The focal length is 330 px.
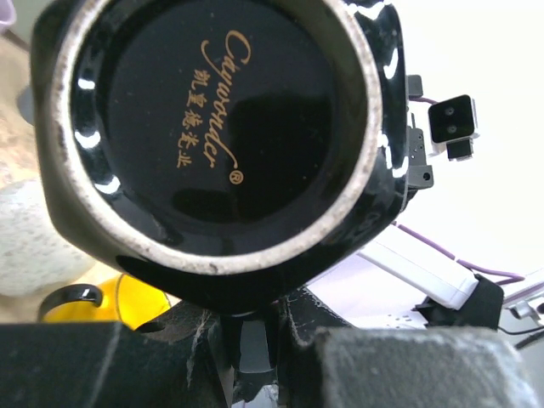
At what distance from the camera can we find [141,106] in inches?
2.94

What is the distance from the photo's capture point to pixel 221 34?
7.4 cm

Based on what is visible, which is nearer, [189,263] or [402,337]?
[402,337]

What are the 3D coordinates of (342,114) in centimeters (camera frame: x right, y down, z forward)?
(1.5, -2.1, 7.4)

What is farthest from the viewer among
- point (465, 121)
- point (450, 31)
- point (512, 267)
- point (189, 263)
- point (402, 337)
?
point (512, 267)

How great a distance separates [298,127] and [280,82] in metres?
0.01

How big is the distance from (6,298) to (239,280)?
0.997ft

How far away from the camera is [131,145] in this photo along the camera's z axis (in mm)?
74

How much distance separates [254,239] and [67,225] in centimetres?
4.0

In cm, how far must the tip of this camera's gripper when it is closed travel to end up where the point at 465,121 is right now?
27.6

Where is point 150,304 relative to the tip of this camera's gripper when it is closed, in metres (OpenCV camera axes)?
(-0.122, 0.076, 0.190)

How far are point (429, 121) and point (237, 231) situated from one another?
1.062ft

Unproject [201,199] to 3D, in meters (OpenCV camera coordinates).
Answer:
(-0.017, -0.002, 0.076)

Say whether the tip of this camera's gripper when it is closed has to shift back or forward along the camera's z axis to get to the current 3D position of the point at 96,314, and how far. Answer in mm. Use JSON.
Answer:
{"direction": "forward", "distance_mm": 119}

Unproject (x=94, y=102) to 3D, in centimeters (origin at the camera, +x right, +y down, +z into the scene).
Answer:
(-3.9, -2.3, 7.1)

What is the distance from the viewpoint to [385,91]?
6.9 cm

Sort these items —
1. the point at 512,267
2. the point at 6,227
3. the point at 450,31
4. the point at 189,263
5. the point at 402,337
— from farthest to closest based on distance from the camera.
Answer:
1. the point at 512,267
2. the point at 450,31
3. the point at 6,227
4. the point at 189,263
5. the point at 402,337

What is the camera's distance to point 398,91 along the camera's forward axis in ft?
0.23

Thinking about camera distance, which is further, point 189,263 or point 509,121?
point 509,121

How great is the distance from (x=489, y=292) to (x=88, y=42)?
482 mm

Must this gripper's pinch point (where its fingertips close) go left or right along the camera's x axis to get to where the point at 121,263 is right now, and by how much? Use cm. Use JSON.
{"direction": "left", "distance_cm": 2.5}

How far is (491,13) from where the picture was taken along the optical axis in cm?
62.9

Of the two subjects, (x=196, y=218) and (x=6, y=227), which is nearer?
(x=196, y=218)

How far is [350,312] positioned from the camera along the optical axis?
769mm

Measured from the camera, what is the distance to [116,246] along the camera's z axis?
6.8 centimetres

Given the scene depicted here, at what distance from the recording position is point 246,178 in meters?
0.08

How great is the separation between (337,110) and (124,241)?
0.177 feet
